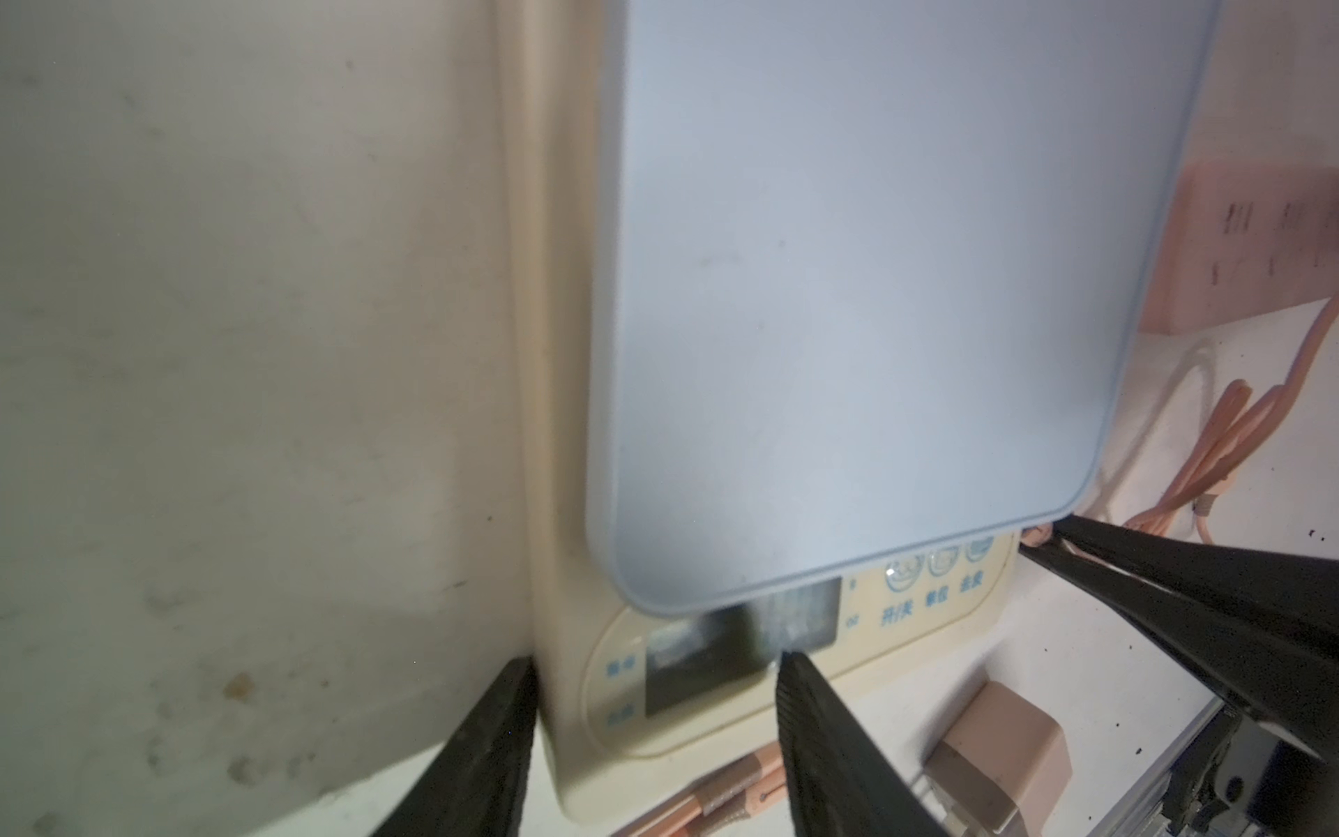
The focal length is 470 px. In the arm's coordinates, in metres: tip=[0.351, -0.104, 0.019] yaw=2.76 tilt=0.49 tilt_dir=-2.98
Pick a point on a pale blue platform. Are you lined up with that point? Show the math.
Pale blue platform: at (834, 290)
Spot straight below the gripper: (662, 678)
Offset right in the image ≈ 0.018 m
Offset up in the image ≈ 0.072 m
Image right, in the arm's axes = (cos(yaw), sin(yaw)) = (cos(2.76), sin(2.76)) = (-0.928, 0.372)
Image up, in the arm's axes = (-sin(yaw), cos(yaw)) = (-0.372, -0.928)
Move = offset right · image right + offset up · image up = 0.018 · (-0.928, 0.372) + 0.072 · (-0.372, -0.928) = (-0.043, -0.060) m
New position = tip + move = (0.351, -0.104) + (-0.043, -0.060) = (0.308, -0.164) m
Distance to move = √((-0.043)² + (-0.060)²) = 0.074 m
Lined up (within 0.02 m)? 0.074 ≥ 0.02, so no
